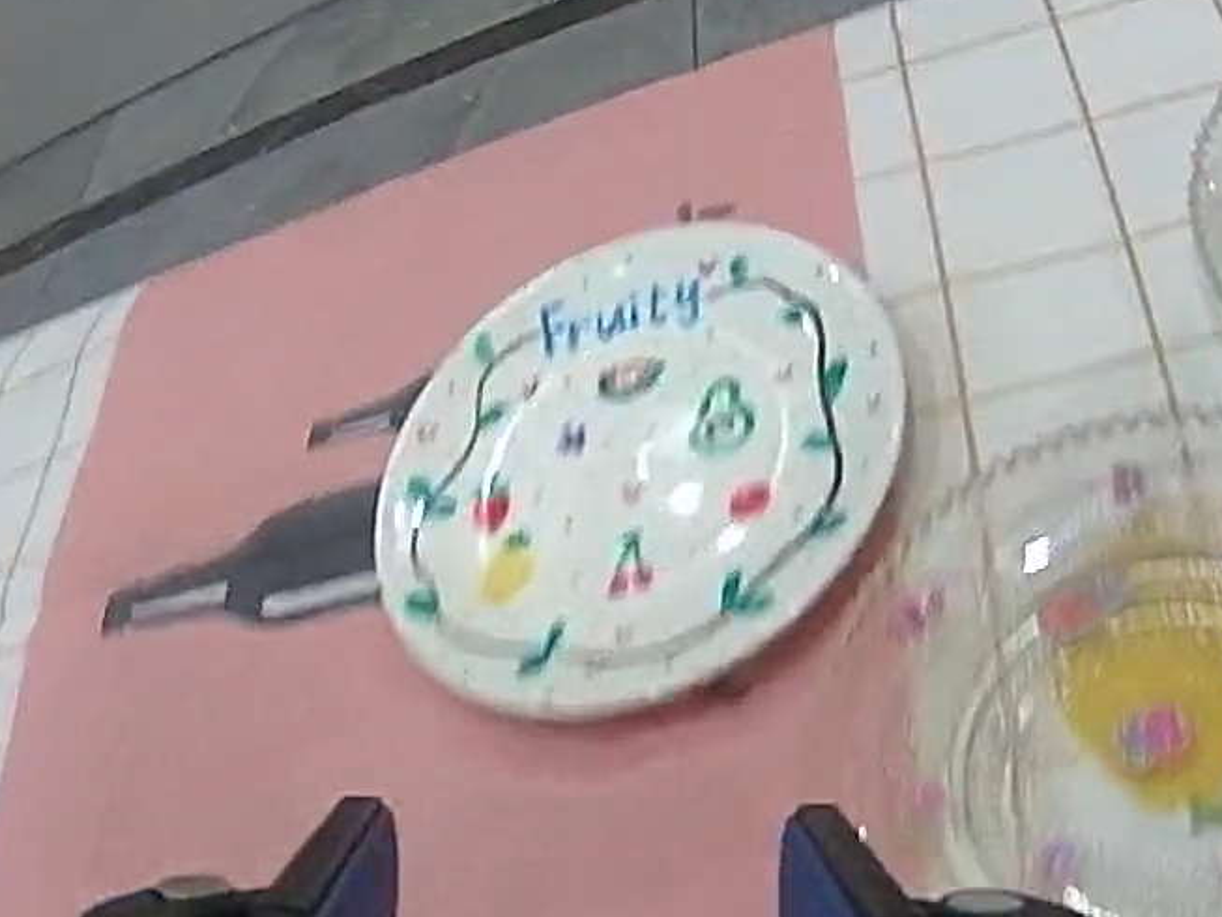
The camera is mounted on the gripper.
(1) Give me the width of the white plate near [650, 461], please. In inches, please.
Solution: Just about 5.8 in.
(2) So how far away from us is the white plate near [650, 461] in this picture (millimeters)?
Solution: Estimated at 358 mm.
